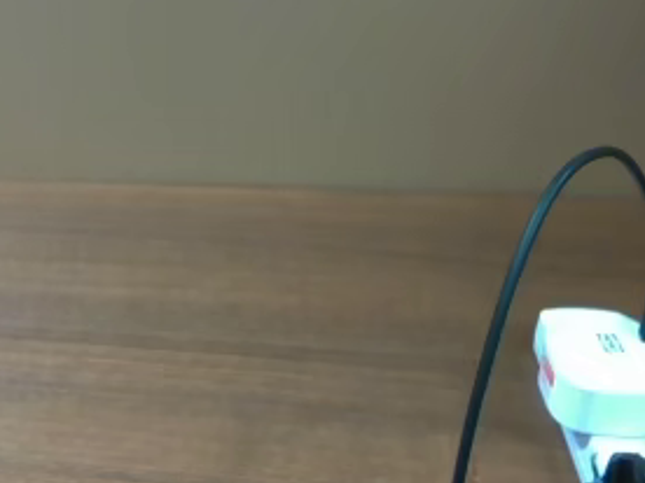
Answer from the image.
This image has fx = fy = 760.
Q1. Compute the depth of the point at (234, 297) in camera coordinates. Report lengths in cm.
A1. The depth is 48.2 cm.

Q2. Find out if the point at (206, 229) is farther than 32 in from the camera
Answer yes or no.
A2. no

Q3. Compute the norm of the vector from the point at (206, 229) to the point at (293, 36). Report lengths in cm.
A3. Best guess: 16.4 cm.

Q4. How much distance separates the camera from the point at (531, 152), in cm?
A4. 62.7 cm, roughly.

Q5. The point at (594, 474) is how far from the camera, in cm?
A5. Somewhere near 34.7 cm.

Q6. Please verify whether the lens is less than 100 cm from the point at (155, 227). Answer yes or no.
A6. yes

